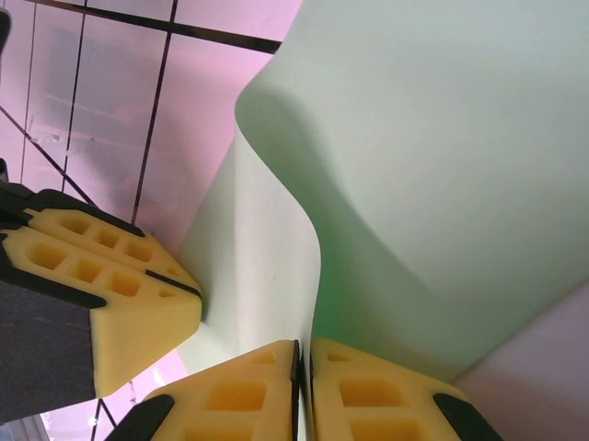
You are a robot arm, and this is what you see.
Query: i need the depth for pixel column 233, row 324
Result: roughly 5.0 inches
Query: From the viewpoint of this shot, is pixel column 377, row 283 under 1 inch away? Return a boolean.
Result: false
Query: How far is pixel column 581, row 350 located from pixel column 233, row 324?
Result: roughly 3.8 inches
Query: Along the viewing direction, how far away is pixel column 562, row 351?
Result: roughly 2.6 inches
